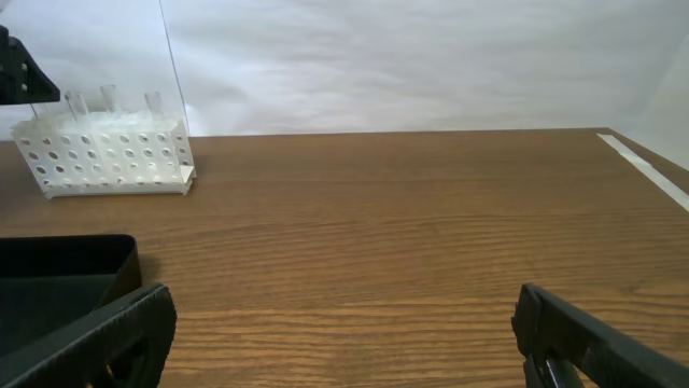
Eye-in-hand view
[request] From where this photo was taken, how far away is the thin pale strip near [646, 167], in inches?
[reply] 21.1 inches
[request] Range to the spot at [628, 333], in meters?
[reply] 0.285 meters
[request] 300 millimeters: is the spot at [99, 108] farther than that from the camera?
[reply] Yes
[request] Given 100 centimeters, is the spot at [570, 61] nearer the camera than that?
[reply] Yes
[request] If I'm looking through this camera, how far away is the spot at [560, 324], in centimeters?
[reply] 7.7 centimeters
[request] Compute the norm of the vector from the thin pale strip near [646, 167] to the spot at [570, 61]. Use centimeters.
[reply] 20.9 centimeters
